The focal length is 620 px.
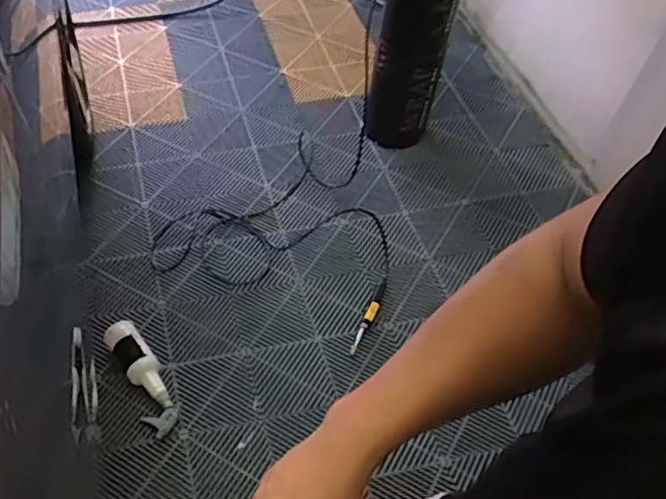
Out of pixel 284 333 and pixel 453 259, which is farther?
pixel 453 259

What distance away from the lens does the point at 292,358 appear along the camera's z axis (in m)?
1.55

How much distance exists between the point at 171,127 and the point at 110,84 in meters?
0.34

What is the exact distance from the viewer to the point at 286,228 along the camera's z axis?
178.3 centimetres

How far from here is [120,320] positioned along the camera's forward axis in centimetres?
149.7

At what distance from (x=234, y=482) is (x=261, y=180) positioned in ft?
3.00

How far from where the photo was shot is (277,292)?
1.66 meters

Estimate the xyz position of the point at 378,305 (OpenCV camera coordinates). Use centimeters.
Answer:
(11.2, 14.6, 162.5)

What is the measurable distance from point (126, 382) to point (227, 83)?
1.16m

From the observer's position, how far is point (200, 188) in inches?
72.58

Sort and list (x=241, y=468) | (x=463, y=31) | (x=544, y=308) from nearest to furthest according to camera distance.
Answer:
(x=544, y=308), (x=241, y=468), (x=463, y=31)

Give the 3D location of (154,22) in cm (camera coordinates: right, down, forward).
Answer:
(-69.1, -86.8, 242.2)

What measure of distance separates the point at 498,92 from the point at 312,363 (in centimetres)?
120.7

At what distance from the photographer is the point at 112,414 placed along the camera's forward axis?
1.36 metres

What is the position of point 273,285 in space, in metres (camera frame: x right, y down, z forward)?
(-0.162, 0.096, 1.666)

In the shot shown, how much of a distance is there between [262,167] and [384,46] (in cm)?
47.5

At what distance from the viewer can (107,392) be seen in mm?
1387

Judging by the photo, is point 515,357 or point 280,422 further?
point 280,422

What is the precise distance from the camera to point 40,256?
1482 mm

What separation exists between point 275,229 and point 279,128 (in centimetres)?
40.0

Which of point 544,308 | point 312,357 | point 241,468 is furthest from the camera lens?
point 312,357

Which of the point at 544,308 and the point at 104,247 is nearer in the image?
the point at 544,308

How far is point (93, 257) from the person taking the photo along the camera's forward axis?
1.58 metres
